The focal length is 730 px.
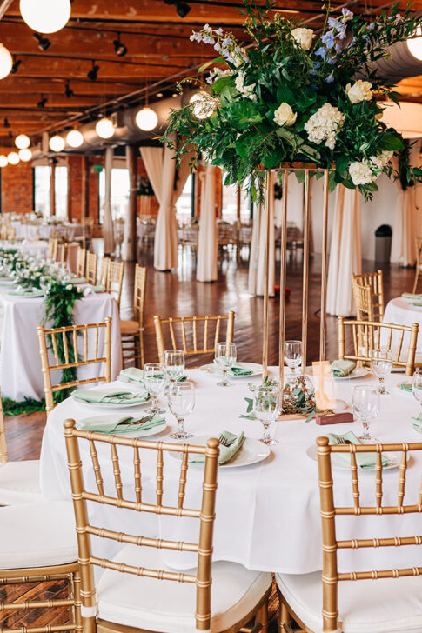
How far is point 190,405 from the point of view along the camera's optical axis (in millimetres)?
2350

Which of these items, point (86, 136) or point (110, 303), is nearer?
point (110, 303)

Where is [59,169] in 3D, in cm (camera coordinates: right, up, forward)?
(-531, 519, 2555)

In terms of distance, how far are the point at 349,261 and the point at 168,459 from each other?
25.5ft

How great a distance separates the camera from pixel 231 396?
2936 millimetres

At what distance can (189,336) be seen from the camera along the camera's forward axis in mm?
8326

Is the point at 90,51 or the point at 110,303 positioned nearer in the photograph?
the point at 110,303

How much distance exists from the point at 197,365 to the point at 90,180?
67.1 ft

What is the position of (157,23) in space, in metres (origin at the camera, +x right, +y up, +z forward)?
(-0.70, 3.84, 9.38)

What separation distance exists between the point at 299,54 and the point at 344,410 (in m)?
1.27

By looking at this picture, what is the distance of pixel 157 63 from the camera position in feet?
37.0

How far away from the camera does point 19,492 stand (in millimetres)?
2809

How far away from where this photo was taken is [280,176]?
2.74 m

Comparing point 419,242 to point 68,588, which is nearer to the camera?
point 68,588

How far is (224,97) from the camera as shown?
2553mm

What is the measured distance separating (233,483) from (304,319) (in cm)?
85

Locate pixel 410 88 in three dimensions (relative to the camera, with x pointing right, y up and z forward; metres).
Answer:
(3.58, 4.11, 12.74)

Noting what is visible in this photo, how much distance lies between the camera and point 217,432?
251 cm

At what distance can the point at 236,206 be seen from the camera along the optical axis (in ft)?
80.3

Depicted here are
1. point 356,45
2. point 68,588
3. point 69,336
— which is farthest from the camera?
point 69,336

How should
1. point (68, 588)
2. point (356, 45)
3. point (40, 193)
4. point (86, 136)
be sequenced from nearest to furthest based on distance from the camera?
point (356, 45) → point (68, 588) → point (86, 136) → point (40, 193)

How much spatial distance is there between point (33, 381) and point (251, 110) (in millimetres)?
3752

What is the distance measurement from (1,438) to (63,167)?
2354 cm
